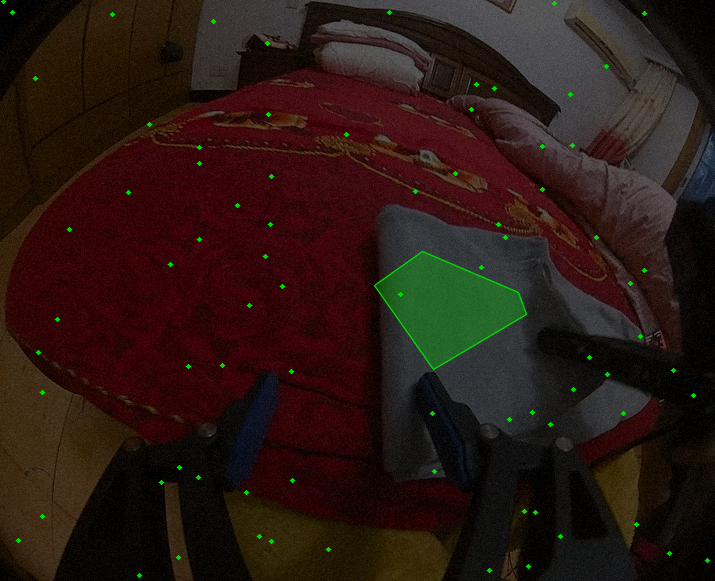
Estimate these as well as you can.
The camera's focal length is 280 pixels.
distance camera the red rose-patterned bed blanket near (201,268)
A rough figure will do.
6 in.
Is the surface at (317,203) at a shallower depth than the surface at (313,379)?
nope
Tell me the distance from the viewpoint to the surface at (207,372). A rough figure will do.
Maybe 5 in.
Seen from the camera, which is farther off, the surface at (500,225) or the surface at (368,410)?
The surface at (500,225) lies farther out.
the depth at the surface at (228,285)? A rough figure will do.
6 in.
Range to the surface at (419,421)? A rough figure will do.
Estimated at 5 in.
